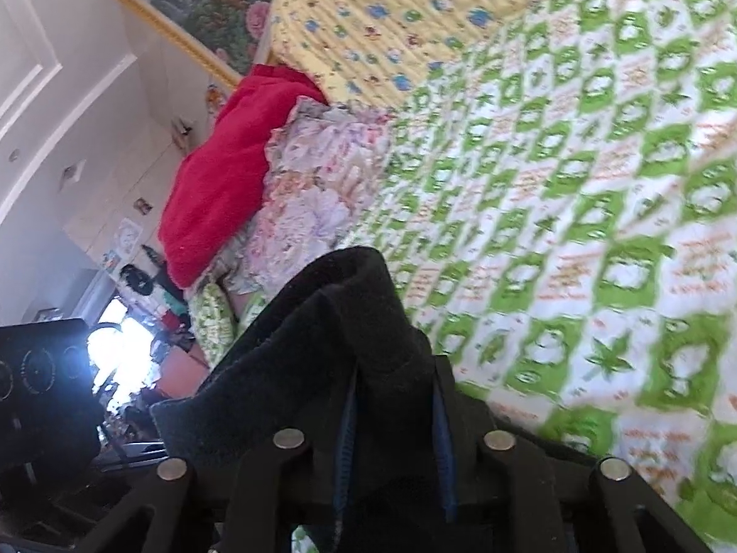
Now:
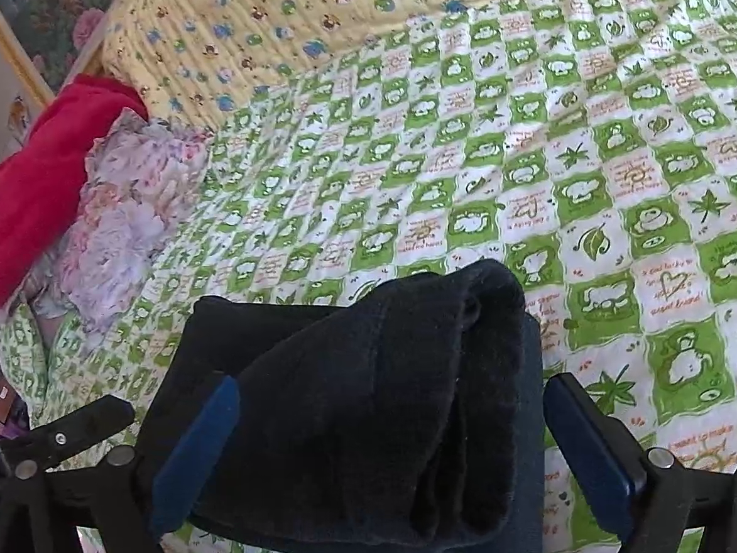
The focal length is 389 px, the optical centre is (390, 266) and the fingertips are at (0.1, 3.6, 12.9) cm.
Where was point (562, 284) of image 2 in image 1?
[706, 418]
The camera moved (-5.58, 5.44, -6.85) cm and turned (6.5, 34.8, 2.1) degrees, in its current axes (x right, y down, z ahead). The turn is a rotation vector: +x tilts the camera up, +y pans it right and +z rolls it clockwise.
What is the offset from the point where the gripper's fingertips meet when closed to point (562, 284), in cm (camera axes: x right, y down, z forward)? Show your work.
Same point in image 1: (706, 418)
Lens distortion: too large to triangulate
Estimated depth ≈ 20.5 cm
Right of the camera ≈ 9.7 cm
Down from the camera ≈ 1.1 cm
Offset = (right, down, depth) − fingertips = (9.7, 1.1, 20.5) − (0.1, 3.6, 12.9) = (9.6, -2.5, 7.6) cm
Would the fingertips close on that exact spot? no
